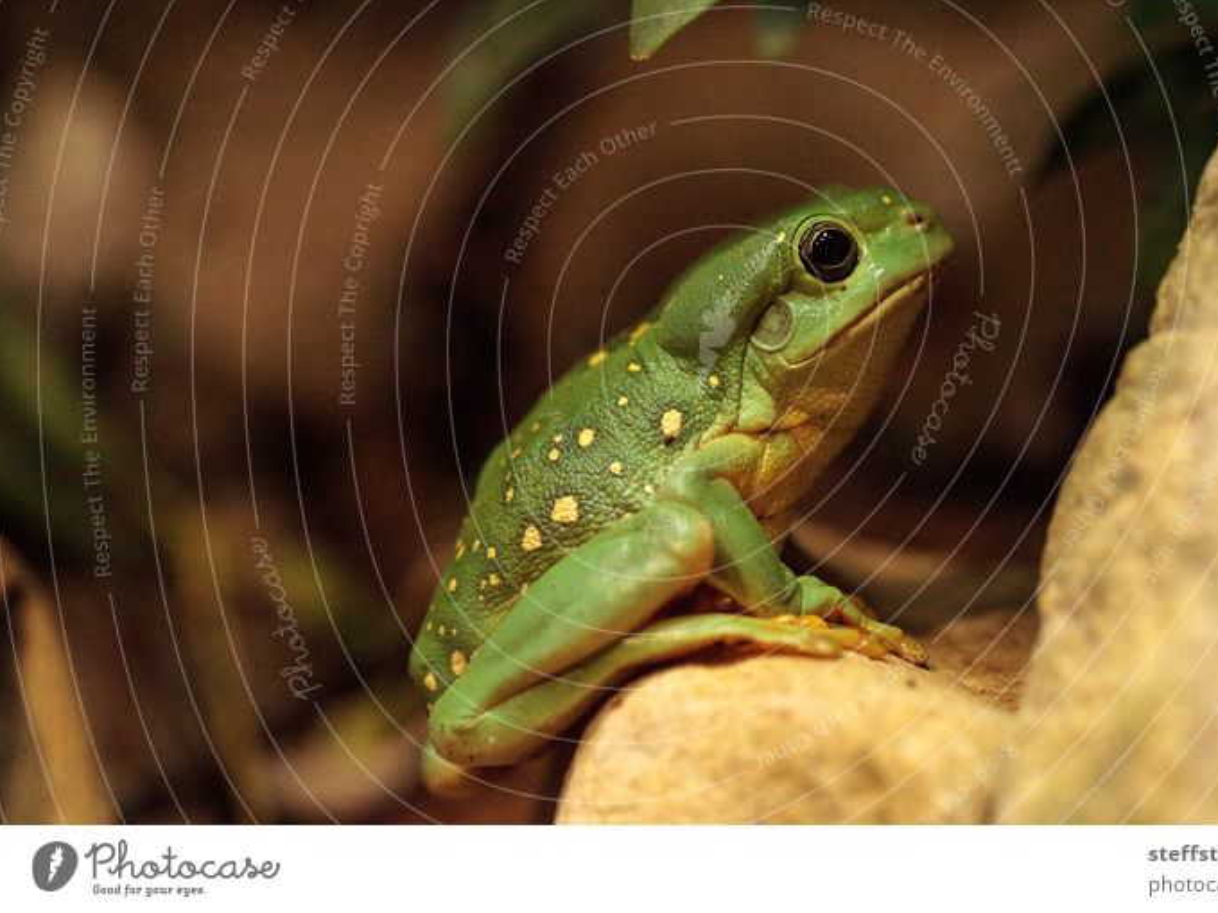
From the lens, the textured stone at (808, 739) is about 22.2 centimetres away.
